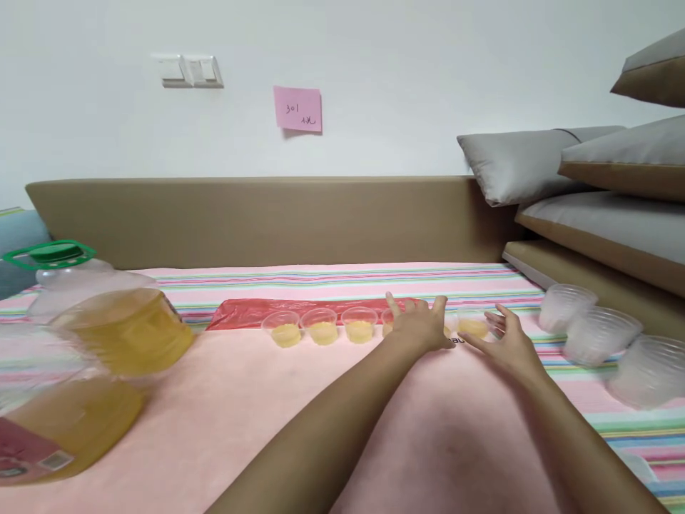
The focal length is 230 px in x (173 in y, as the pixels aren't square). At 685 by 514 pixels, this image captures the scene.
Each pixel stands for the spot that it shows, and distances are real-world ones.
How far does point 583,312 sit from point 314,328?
0.483 meters

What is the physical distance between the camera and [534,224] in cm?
55.3

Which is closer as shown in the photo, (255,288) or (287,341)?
(287,341)

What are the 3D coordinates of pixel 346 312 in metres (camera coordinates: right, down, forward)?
(0.010, 0.142, 0.437)

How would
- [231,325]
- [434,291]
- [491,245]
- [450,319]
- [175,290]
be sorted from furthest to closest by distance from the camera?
[491,245] > [175,290] > [434,291] > [231,325] > [450,319]

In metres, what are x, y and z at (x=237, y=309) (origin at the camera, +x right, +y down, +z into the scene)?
(-0.240, 0.163, 0.551)

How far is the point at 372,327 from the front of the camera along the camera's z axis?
454 mm

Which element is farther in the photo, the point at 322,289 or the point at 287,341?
the point at 322,289

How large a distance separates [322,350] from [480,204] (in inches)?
28.44

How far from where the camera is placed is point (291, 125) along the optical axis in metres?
0.741

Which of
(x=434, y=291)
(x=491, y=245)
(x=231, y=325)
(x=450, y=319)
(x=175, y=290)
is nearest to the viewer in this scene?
(x=450, y=319)

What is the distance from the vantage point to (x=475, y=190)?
0.696 meters

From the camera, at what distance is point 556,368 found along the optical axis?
36.6cm

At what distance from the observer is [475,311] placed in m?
0.428

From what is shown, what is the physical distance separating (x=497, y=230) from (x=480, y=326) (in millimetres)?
508

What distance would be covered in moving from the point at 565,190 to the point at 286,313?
72.7cm

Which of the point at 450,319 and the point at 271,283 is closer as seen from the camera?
the point at 450,319

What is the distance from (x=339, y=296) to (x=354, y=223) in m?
0.347

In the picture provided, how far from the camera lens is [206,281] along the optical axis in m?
0.735

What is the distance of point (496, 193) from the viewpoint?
535mm

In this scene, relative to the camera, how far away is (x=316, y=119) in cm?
74.6

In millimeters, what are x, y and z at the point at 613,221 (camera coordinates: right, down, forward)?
(534, -93, 405)

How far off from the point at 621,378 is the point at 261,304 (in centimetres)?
65.7
